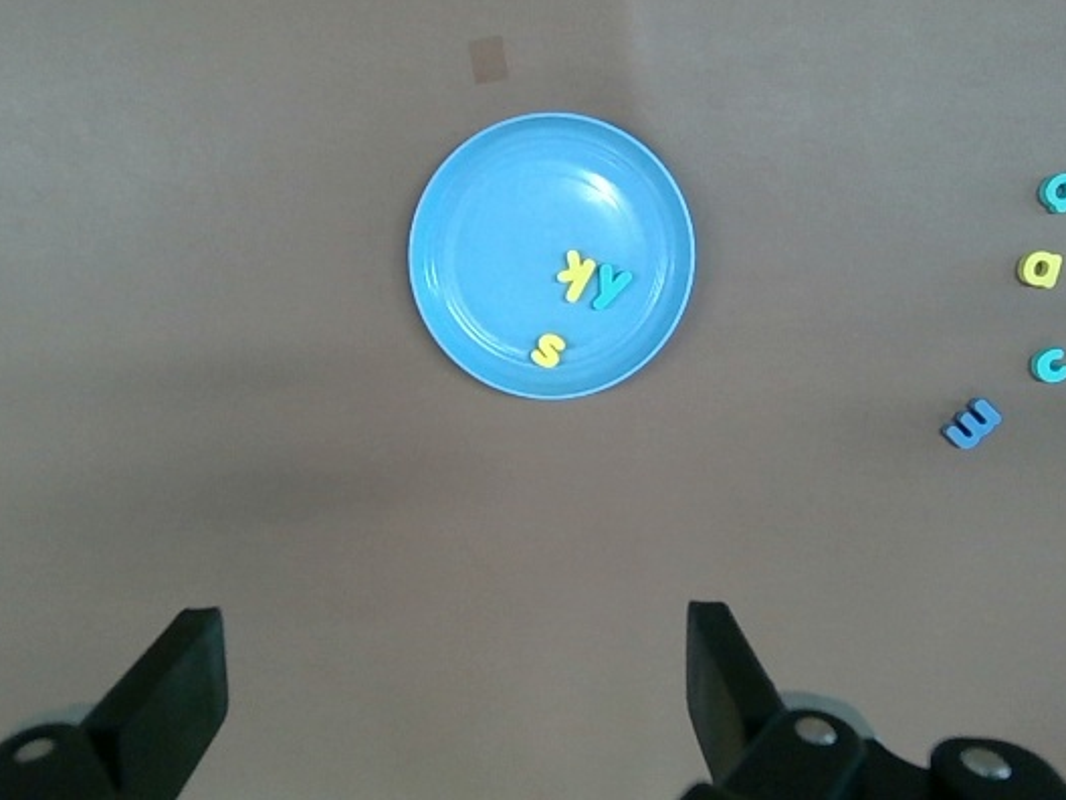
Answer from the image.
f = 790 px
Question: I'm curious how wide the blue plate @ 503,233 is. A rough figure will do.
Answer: 20 centimetres

